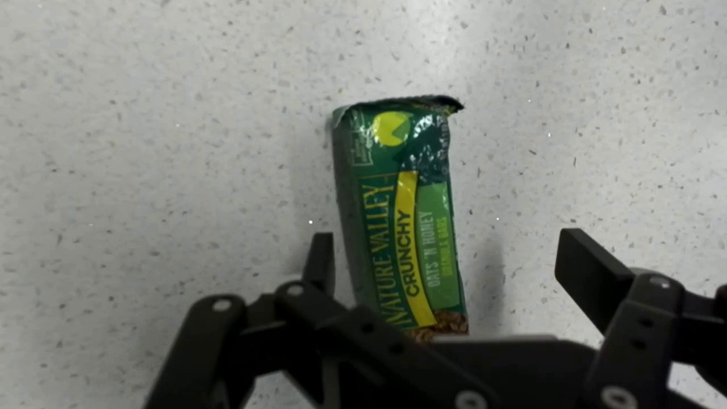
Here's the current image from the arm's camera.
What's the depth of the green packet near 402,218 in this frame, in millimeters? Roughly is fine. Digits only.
162

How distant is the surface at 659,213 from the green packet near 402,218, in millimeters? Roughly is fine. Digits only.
136

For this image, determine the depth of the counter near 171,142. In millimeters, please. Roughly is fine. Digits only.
169

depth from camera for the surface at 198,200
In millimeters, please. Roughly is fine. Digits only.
174

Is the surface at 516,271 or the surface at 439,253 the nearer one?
surface at 439,253

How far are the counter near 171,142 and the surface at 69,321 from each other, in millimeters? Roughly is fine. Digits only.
89

